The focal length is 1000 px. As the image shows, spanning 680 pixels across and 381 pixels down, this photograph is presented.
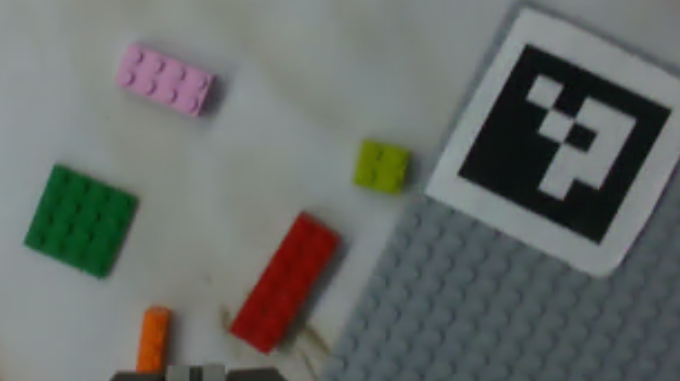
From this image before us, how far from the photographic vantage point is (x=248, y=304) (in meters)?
0.344

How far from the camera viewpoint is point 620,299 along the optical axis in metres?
0.348

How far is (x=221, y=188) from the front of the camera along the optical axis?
350 millimetres

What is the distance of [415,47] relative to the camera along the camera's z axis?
34.3cm

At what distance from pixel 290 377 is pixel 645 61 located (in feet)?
0.519

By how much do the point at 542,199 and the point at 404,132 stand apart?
50 millimetres

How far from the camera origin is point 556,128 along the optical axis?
34.2cm

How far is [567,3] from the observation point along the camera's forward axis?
34.1cm

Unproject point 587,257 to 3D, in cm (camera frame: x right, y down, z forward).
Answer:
(8.0, 2.1, 34.5)

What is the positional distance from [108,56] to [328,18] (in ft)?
0.259

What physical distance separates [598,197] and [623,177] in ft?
0.033

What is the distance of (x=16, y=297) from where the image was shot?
0.356 meters

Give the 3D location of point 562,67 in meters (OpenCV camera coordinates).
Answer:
(0.073, -0.041, 0.340)

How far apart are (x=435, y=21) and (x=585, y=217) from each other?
0.080 meters

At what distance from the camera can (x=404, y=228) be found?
34.8cm

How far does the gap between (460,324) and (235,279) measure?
77 millimetres

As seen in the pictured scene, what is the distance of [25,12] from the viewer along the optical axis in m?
0.346

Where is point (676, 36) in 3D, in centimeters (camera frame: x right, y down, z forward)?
(10.8, -5.0, 34.1)
